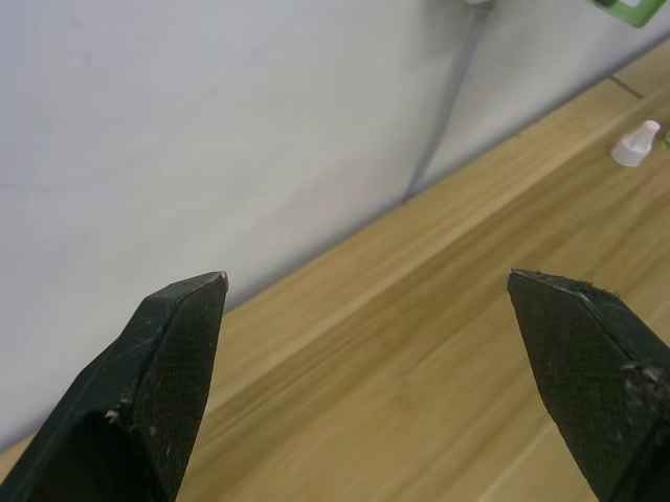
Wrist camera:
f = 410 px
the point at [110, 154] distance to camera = 0.184m.
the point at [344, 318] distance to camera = 0.309m.
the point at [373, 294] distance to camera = 0.321m.
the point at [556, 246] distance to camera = 0.342m.
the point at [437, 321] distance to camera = 0.305m.
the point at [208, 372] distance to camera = 0.088m.
